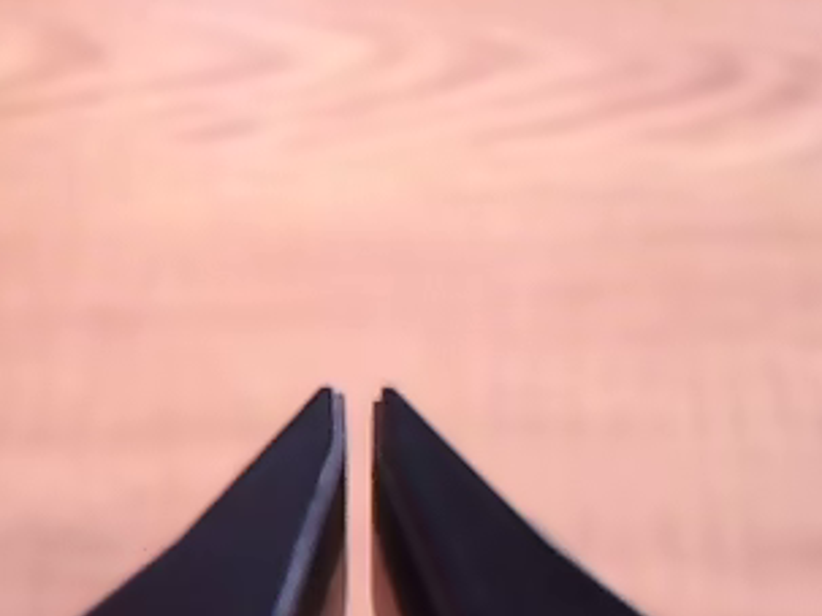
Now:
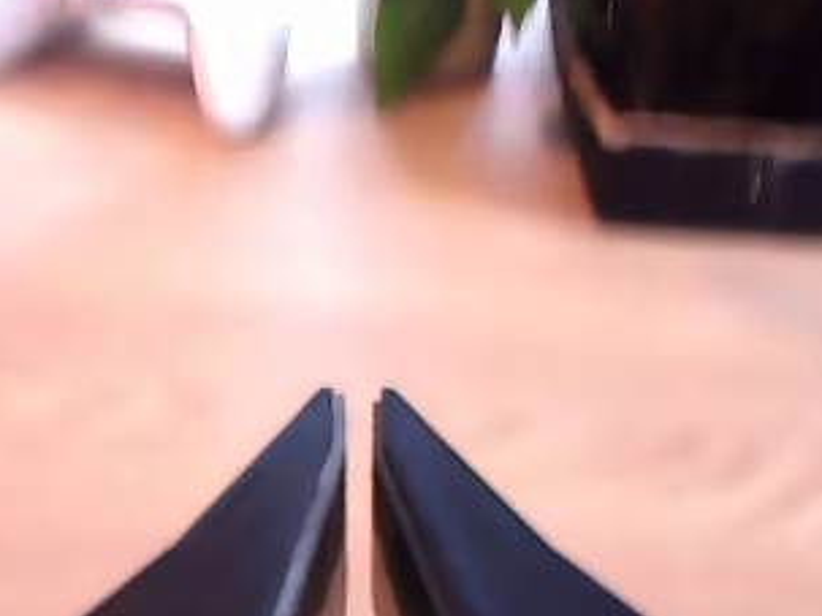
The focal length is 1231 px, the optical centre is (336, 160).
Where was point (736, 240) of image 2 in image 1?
out of view
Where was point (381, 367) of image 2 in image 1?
out of view
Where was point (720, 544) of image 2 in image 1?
[769, 196]
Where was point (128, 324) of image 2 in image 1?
out of view
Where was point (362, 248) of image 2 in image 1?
out of view
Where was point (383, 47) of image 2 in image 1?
out of view
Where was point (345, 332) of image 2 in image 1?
out of view
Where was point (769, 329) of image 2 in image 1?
out of view
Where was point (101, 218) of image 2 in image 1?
out of view
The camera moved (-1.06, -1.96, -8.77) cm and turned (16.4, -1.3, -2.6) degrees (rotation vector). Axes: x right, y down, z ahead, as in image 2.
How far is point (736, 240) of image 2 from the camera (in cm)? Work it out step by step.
Match in image 1: out of view, so can't triangulate
Depth by eye: about 42.0 cm
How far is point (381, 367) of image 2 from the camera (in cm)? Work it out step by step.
Match in image 1: out of view, so can't triangulate
Depth by eye: about 35.6 cm
